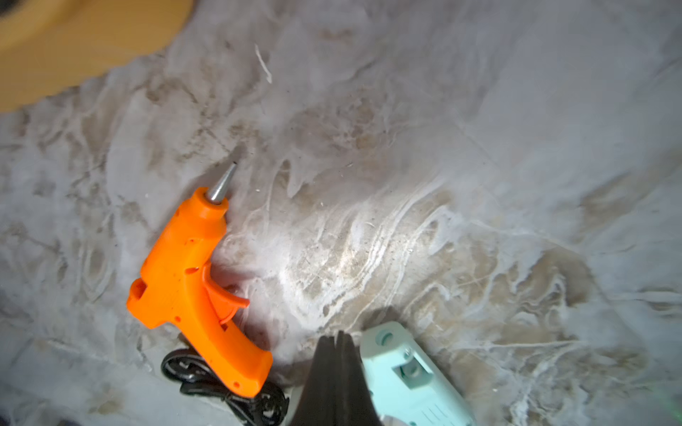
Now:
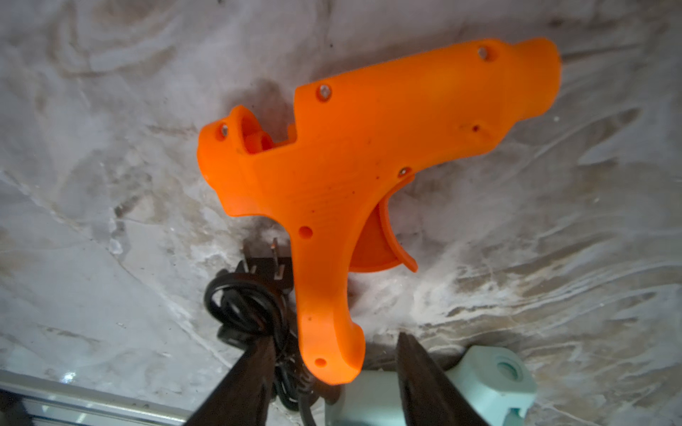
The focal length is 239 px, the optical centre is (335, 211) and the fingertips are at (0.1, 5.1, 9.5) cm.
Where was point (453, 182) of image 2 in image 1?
[246, 245]
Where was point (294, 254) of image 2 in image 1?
[182, 331]
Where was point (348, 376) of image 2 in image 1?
[255, 387]
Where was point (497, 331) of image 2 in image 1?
[366, 308]
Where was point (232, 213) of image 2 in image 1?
[152, 326]
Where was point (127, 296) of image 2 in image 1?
[169, 393]
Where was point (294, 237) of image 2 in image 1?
[176, 324]
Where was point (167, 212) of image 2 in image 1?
[154, 337]
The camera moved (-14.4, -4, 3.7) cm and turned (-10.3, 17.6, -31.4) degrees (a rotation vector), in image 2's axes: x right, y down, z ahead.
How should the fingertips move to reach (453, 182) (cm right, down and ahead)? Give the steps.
In image 1: (246, 245)
Lens distortion: small
With the camera's turn undone = (246, 245) rotated by (10.3, -17.6, 31.4) degrees = (157, 122)
Parallax in x = 157 − 453 = -296 px
Pixels from centre = 157 − 335 = -178 px
Depth = (focal length × move right − pixels from centre × move ahead) ÷ parallax = (239 × (-14.4) − (-178) × 3.7) ÷ (-296) = (-3441.6 − (-658.6)) ÷ (-296) = -2783 ÷ (-296) = 9.4 cm
Right of the camera = (x − centre x) × depth ÷ focal length = (453 − 335) × 9.4 ÷ 239 = 4.6 cm
Down from the camera = (y − centre y) × depth ÷ focal length = (182 − 211) × 9.4 ÷ 239 = -1.1 cm
From the fingertips = (right, down, depth) − fingertips = (4.6, -1.1, 9.4) − (0.1, 5.1, 9.5) = (4.5, -6.2, -0.1) cm
Is that point where the fingertips would close? no
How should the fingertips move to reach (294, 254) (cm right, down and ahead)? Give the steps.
In image 1: (182, 331)
Lens distortion: small
With the camera's turn undone = (182, 331) rotated by (10.3, -17.6, 31.4) degrees = (16, 169)
Parallax in x = 16 − 294 = -278 px
Pixels from centre = 16 − 335 = -319 px
Depth = (focal length × move right − pixels from centre × move ahead) ÷ parallax = (239 × (-14.4) − (-319) × 3.7) ÷ (-278) = (-3441.6 − (-1180.3)) ÷ (-278) = -2261.3 ÷ (-278) = 8.1 cm
Right of the camera = (x − centre x) × depth ÷ focal length = (294 − 335) × 8.1 ÷ 239 = -1.4 cm
Down from the camera = (y − centre y) × depth ÷ focal length = (254 − 211) × 8.1 ÷ 239 = 1.5 cm
From the fingertips = (right, down, depth) − fingertips = (-1.4, 1.5, 8.1) − (0.1, 5.1, 9.5) = (-1.5, -3.6, -1.4) cm
Is that point where the fingertips would close? no
